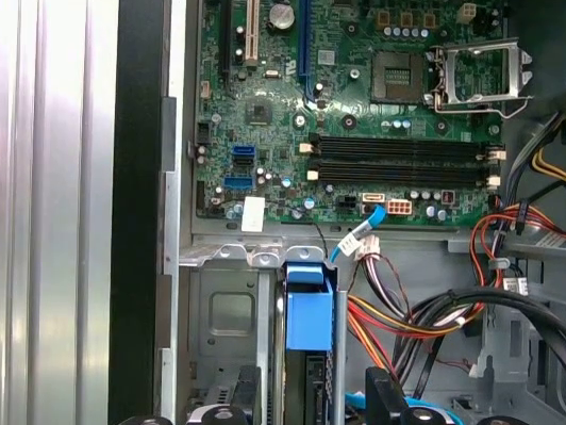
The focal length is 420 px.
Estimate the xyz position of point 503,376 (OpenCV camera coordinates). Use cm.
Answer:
(15.9, 11.8, 29.6)

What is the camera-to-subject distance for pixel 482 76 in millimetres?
343

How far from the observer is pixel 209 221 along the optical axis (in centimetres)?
34.2

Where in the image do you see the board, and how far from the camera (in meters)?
[375,119], 0.341 meters

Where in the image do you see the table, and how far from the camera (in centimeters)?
(55, 226), 35.1 centimeters

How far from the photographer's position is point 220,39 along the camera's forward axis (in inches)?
13.17

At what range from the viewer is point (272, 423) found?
0.659 ft

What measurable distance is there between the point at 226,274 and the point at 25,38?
258 mm

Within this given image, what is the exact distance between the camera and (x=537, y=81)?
309mm

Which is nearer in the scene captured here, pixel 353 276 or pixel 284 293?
pixel 284 293

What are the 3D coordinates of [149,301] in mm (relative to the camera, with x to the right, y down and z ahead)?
(-56, 38, 177)

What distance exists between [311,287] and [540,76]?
0.812ft

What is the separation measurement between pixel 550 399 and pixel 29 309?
0.43m

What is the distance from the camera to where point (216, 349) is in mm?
348

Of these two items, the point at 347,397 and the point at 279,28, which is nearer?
the point at 347,397

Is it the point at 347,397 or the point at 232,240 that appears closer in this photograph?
the point at 347,397

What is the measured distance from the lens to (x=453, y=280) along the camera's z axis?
0.35 metres

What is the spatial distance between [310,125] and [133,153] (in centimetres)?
18.8

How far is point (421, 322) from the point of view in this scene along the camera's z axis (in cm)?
29.5

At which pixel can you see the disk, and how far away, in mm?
[306,316], 195 mm
